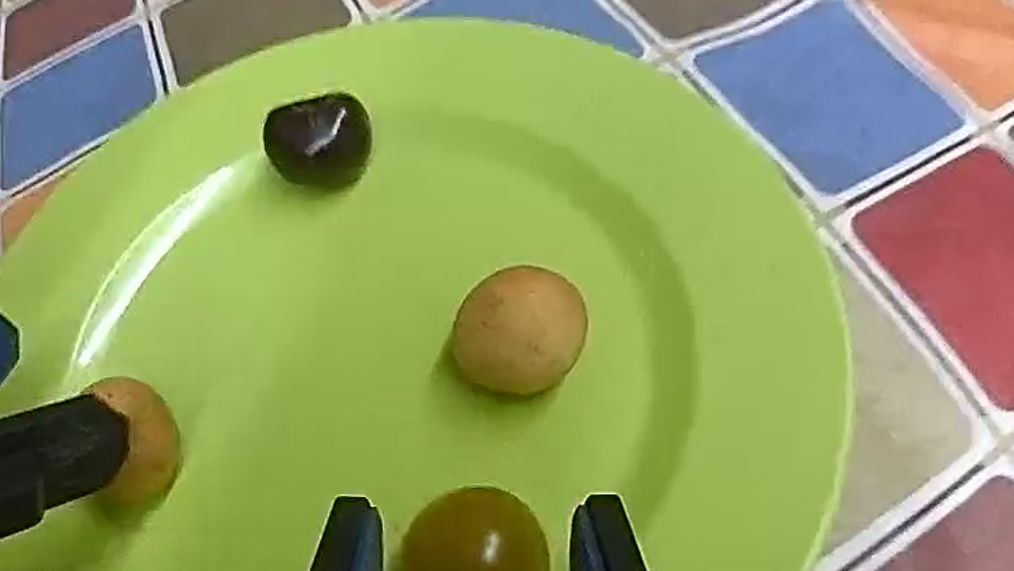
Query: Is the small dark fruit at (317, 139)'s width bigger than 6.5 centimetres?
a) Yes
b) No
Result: b) No
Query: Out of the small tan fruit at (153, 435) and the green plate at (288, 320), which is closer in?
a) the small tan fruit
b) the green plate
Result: a) the small tan fruit
